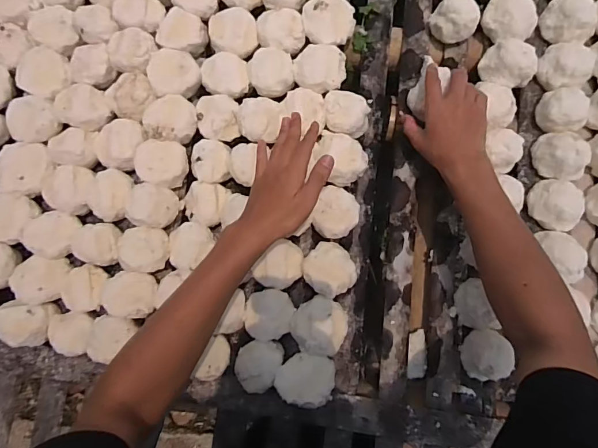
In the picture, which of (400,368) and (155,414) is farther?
(400,368)

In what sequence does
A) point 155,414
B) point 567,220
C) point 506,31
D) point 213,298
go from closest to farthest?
1. point 155,414
2. point 213,298
3. point 567,220
4. point 506,31

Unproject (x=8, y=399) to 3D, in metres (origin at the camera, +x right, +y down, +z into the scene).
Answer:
(-0.413, 0.250, 0.596)

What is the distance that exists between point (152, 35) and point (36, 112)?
20.5 cm

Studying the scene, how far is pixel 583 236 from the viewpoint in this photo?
60.5 cm

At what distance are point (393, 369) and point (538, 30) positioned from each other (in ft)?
1.83

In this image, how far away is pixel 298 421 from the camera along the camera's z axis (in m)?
0.56

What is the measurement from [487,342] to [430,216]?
208mm

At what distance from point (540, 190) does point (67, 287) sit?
0.68 m

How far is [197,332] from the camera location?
1.503ft

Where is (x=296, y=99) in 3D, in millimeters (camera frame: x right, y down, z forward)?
(-4, -183, 617)

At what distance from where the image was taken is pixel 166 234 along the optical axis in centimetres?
61.6

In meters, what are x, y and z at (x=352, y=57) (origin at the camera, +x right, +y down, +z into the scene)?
(0.087, -0.273, 0.686)

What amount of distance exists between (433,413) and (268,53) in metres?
0.55

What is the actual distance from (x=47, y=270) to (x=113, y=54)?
0.33 m

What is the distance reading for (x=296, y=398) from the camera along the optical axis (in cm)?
53.2

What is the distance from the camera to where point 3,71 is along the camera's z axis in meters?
0.63

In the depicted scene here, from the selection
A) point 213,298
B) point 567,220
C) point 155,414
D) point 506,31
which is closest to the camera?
point 155,414

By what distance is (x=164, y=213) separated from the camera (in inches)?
23.42

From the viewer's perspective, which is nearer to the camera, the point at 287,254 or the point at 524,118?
the point at 287,254

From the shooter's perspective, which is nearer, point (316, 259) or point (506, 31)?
point (316, 259)

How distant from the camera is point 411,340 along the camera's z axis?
607 millimetres

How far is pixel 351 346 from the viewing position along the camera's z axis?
585 millimetres
